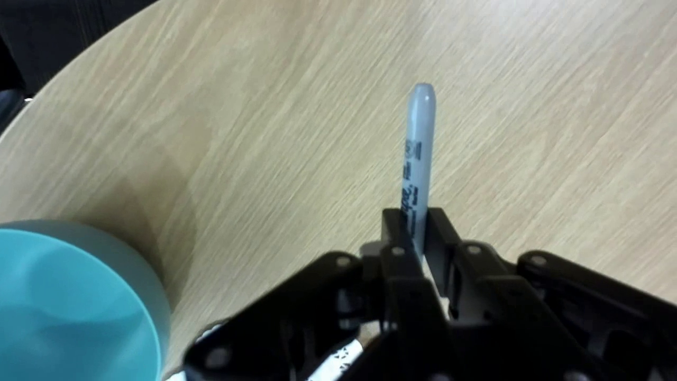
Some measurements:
**Looking at this photo, would you say the spot at pixel (609, 186) is nearer to the camera than the marker at (418, 172)?
(1) No (2) Yes**
(1)

**Checking: how far is the spot at pixel (255, 82) from my camera right now?
(1) 16.3 cm (2) 27.9 cm**
(2)

**quick check: the spot at pixel (588, 358) or the spot at pixel (53, 315) closer to cam?
(1) the spot at pixel (53, 315) (2) the spot at pixel (588, 358)**
(2)

